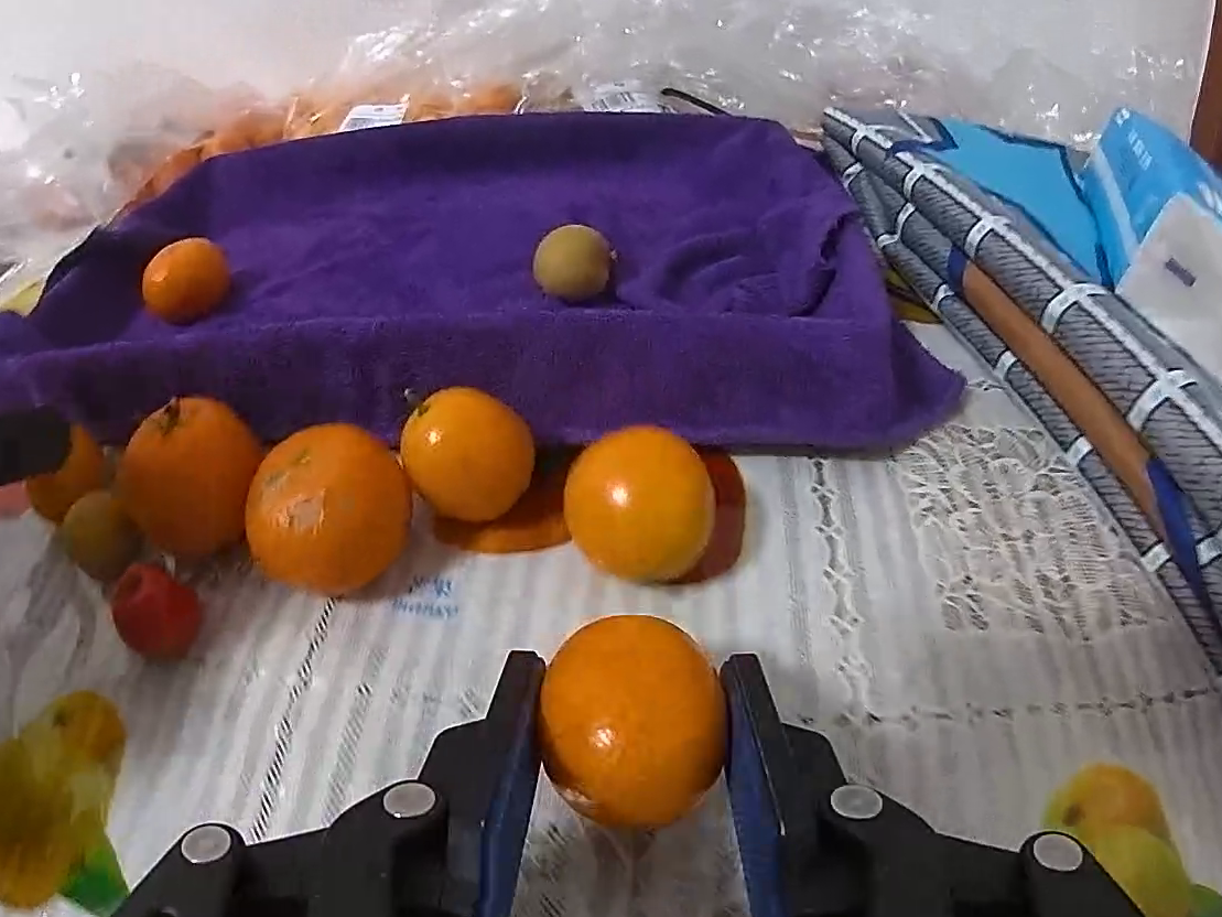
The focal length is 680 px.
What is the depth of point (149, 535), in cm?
14.7
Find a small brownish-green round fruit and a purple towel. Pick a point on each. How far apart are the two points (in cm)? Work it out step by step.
Small brownish-green round fruit: pixel (573, 260), depth: about 22.0 cm
Purple towel: pixel (377, 250), depth: about 26.8 cm
Offset in the image plane: about 9.6 cm
Depth offset = 26.8 - 22.0 = 4.8 cm
Straight-line distance = sqrt(offset in the image plane^2 + depth offset^2) = sqrt(9.6^2 + 4.8^2) = 10.7 cm
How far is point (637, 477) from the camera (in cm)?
14.5
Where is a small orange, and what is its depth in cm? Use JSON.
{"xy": [634, 733], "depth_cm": 9.9}
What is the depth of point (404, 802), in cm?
7.6
